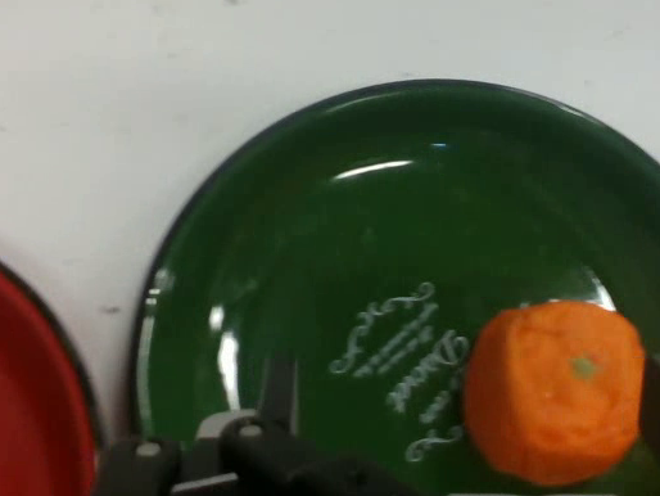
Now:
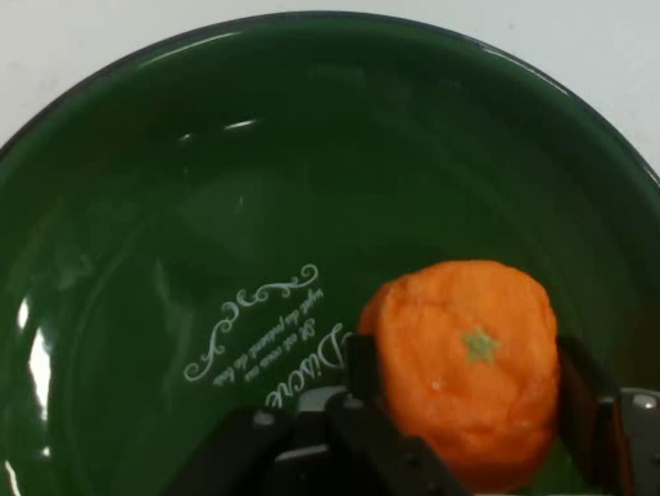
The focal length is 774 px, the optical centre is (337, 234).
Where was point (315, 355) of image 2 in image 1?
[432, 354]
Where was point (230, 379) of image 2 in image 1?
[367, 373]
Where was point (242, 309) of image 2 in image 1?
[373, 317]
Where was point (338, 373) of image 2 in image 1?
[451, 368]
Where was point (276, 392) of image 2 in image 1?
[403, 383]
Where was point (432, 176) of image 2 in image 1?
[523, 213]
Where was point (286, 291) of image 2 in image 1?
[409, 303]
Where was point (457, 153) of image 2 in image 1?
[544, 194]
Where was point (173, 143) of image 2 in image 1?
[317, 184]
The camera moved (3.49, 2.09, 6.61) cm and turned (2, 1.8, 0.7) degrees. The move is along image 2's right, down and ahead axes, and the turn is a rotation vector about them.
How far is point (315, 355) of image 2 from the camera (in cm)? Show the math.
In image 1: (432, 354)
Lens distortion: small
Without the rotation = (432, 354) rotated by (-2, -1.8, -0.7) degrees = (410, 380)
Parallax in x = 410 − 315 = 95 px
Pixels from centre = 410 − 337 = 73 px
Depth = (focal length × move right − pixels from centre × move ahead) / parallax = (774 × 3.49 − 73 × 6.61) / 95 = (2701.26 − 482.53) / 95 = 2218.73 / 95 = 23.4 cm
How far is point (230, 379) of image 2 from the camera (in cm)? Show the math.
In image 1: (367, 373)
Lens distortion: small
Without the rotation = (367, 373) rotated by (-2, -1.8, -0.7) degrees = (345, 401)
Parallax in x = 345 − 230 = 115 px
Pixels from centre = 345 − 337 = 8 px
Depth = (focal length × move right − pixels from centre × move ahead) / parallax = (774 × 3.49 − 8 × 6.61) / 115 = (2701.26 − 52.88) / 115 = 2648.38 / 115 = 23.0 cm
